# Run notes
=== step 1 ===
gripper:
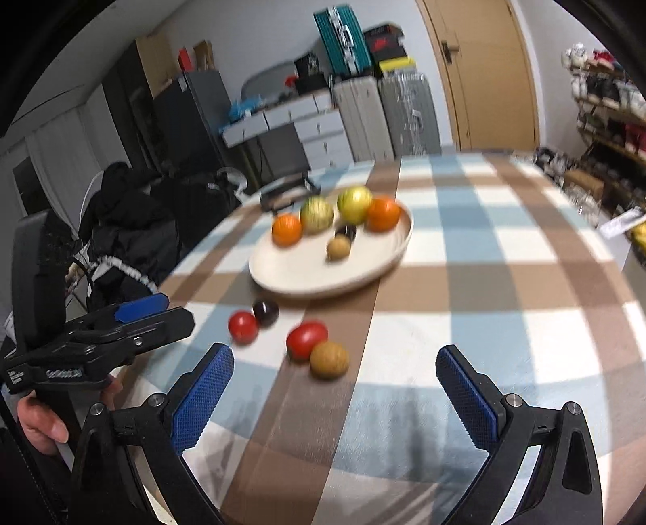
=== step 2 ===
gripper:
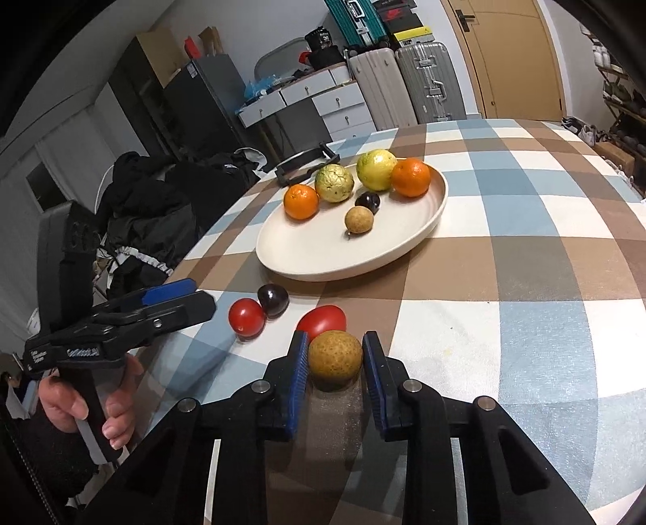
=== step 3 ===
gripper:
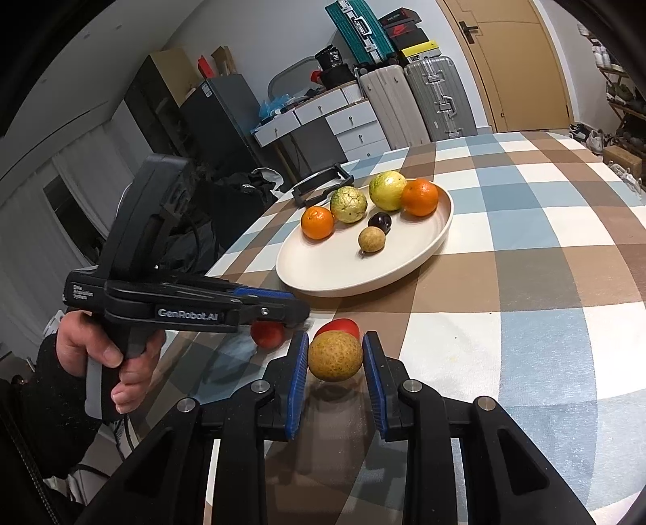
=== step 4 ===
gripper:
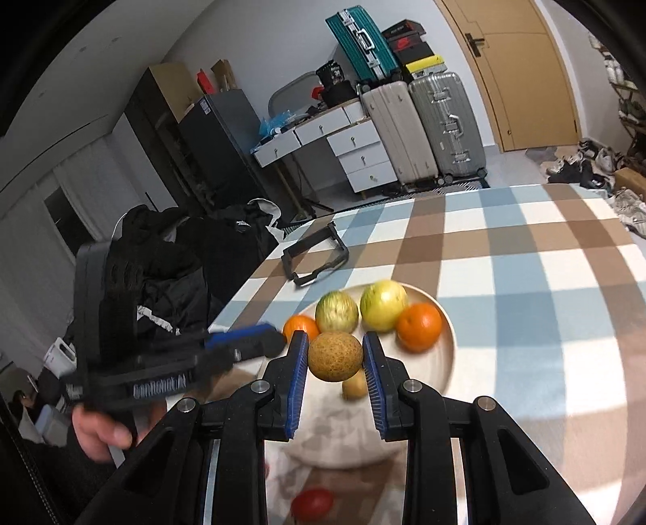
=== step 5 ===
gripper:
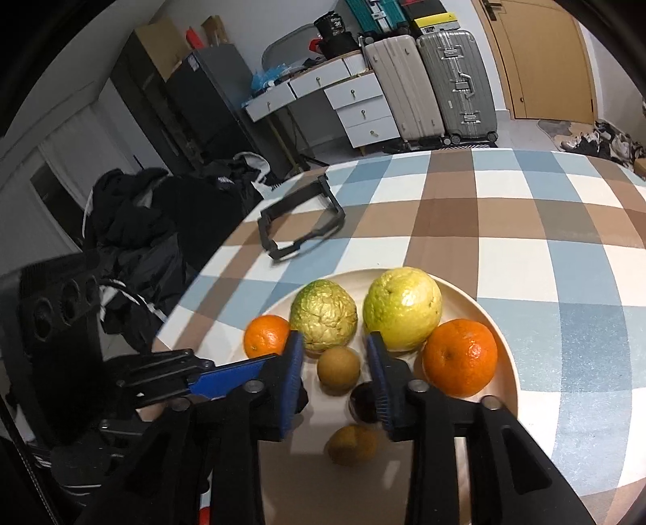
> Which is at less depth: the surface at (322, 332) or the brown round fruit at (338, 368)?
The brown round fruit at (338, 368).
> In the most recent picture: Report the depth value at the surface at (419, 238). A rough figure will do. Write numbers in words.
Two hundred twenty-one millimetres.
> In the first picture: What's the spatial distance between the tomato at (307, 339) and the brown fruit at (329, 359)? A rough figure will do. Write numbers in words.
Twenty-seven millimetres.
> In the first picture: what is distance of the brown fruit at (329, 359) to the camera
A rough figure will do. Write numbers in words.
One hundred sixty millimetres.
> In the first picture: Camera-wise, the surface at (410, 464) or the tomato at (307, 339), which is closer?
The surface at (410, 464).
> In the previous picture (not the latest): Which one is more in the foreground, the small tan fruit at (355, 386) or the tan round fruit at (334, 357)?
The tan round fruit.
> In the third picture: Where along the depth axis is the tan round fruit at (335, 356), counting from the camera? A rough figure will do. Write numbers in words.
One hundred thirteen millimetres.
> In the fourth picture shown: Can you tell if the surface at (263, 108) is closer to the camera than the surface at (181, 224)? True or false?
False.
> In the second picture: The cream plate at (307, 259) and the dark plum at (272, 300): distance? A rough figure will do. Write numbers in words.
Sixty-one millimetres.
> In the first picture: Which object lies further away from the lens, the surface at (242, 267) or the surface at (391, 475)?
The surface at (242, 267).
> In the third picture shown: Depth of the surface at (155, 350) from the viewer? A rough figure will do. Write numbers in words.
One hundred forty millimetres.
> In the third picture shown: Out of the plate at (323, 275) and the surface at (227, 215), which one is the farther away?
The surface at (227, 215).
